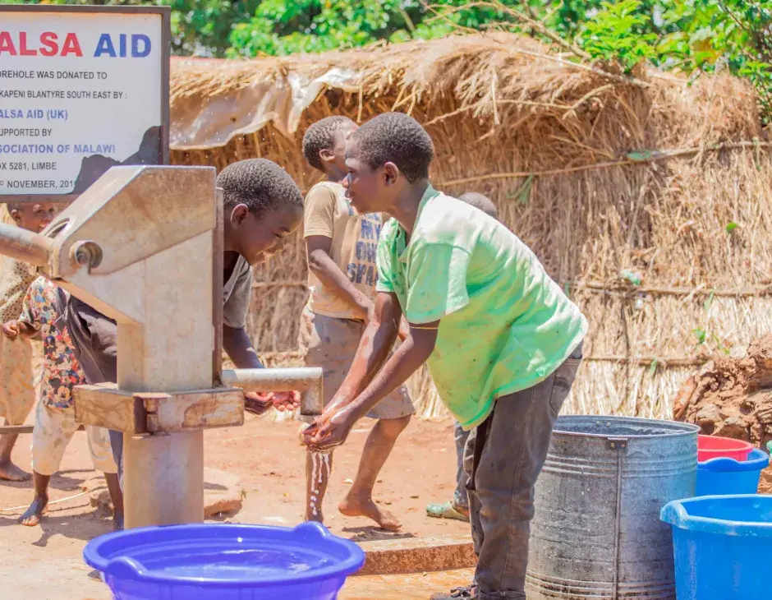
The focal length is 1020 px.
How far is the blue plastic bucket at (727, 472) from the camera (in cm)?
389.5
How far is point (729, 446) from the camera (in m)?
4.230
